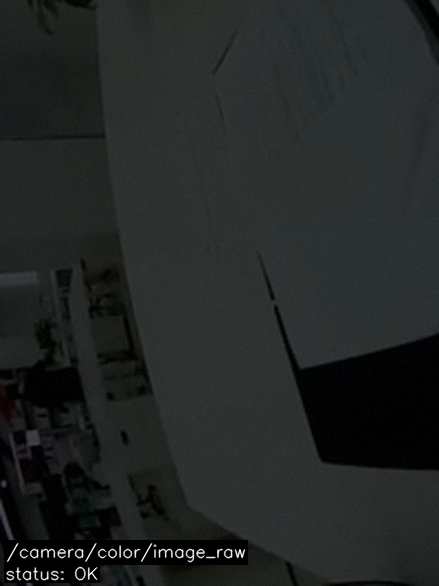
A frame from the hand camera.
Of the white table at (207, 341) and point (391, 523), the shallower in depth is point (391, 523).
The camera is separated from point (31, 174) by 285.8 cm.
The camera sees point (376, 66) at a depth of 28.6 cm.
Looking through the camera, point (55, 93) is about 325.7 cm away.
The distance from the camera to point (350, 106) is 32.1 cm.
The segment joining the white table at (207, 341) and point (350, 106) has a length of 47.0 cm.
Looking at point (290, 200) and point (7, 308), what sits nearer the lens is point (290, 200).
